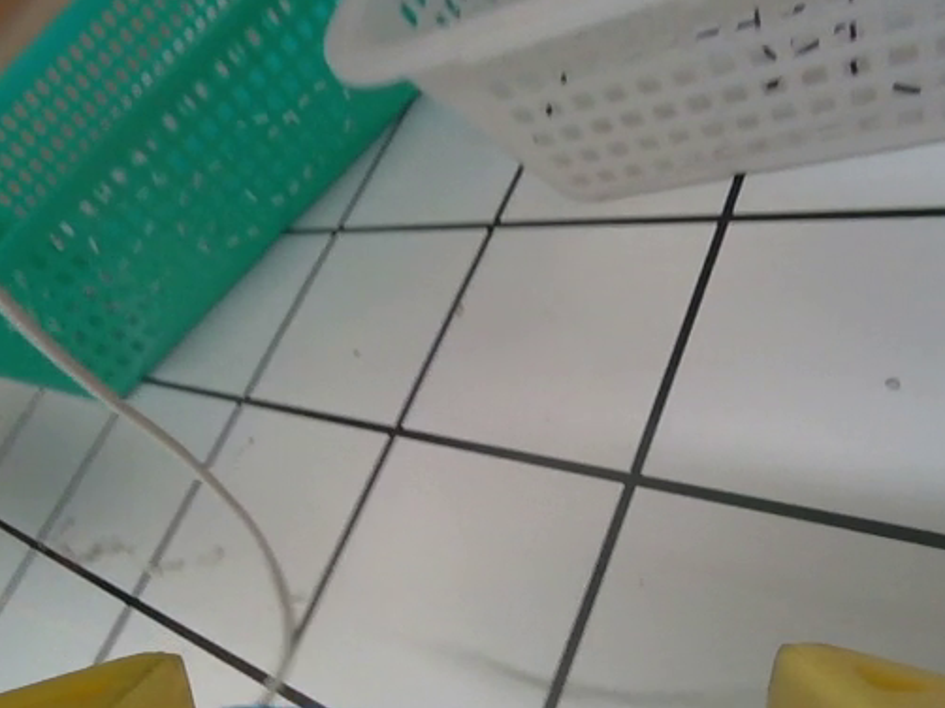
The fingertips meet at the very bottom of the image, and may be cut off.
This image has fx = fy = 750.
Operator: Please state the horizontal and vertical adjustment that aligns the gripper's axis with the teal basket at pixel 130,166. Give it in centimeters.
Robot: 14.8 cm left, 2.5 cm up
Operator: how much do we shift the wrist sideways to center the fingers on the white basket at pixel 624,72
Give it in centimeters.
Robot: 4.2 cm right
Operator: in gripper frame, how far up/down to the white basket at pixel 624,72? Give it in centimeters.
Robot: 6.6 cm up
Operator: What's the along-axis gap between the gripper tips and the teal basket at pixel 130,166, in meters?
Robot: 0.268 m
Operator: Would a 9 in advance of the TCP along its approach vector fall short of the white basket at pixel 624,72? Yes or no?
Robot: no
